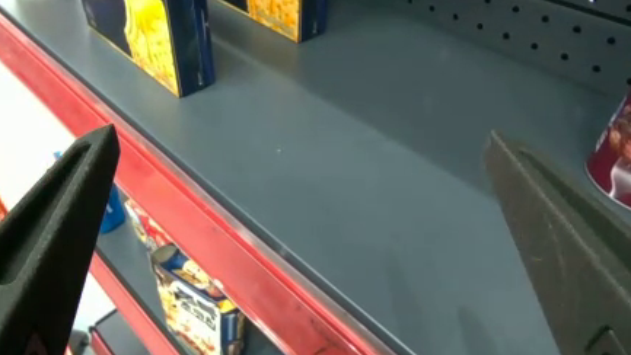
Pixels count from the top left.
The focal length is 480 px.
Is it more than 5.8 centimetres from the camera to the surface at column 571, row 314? yep
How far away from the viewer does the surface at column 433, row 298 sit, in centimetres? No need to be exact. ~26 centimetres
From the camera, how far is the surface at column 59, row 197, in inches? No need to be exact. ~4 inches
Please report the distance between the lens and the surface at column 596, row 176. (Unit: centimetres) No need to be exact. ~33 centimetres
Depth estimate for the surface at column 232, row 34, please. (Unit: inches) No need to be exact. ~17 inches
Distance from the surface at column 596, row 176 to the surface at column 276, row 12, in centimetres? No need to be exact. ~30 centimetres
